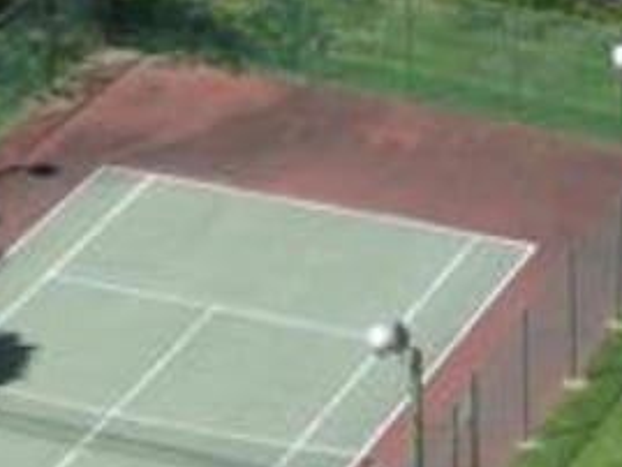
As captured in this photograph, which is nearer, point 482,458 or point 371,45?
point 482,458

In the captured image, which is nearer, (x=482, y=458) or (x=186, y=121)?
(x=482, y=458)

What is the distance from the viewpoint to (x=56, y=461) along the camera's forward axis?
179ft

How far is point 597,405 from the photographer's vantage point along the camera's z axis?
56.2m

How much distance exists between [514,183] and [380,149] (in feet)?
10.1

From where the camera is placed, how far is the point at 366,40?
67.8 metres

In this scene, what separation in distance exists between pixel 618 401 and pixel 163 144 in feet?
44.0

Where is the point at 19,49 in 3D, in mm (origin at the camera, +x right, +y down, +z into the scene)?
(-6228, -3934, 66568)

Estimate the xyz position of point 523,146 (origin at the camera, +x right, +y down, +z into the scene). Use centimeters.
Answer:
(444, -181, 6540)

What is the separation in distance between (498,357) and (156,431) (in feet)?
22.0

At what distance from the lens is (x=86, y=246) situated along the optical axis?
2423 inches

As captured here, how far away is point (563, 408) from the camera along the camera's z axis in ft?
184

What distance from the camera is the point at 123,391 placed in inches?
2233

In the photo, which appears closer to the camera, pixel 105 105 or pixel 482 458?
pixel 482 458

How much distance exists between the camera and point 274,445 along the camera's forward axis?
55.2 metres

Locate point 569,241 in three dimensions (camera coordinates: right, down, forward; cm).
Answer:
(510, 16, 6168)

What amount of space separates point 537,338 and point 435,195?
20.9 ft

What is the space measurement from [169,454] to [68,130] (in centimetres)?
1273

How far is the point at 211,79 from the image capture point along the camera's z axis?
67978 millimetres

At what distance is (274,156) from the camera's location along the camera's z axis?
64.9 metres

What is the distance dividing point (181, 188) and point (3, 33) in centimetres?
542
